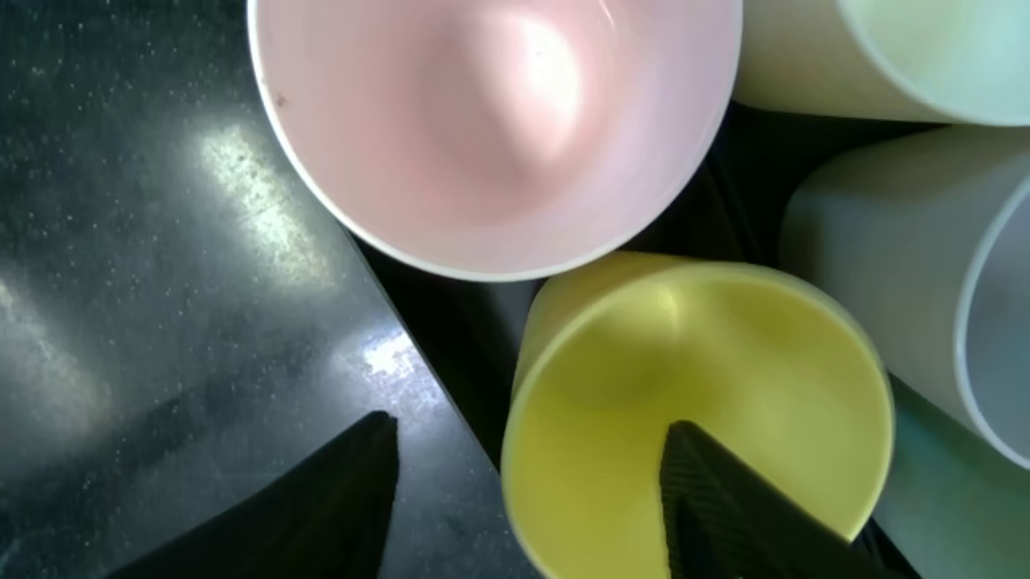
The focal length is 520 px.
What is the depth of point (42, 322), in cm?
17.5
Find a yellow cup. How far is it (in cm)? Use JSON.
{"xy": [760, 383], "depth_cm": 12.2}
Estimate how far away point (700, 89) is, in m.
0.087
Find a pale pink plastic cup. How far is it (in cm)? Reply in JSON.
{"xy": [494, 126], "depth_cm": 15.6}
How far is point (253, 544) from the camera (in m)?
0.060
